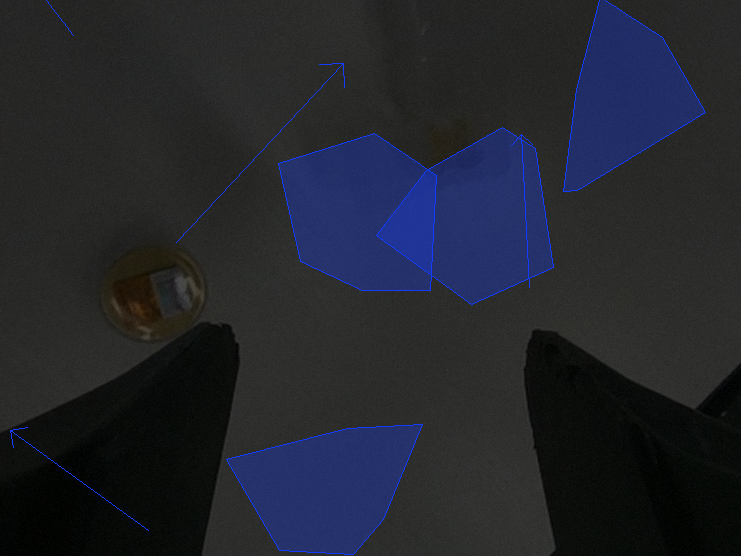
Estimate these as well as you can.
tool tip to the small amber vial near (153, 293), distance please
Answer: Around 0.127 m
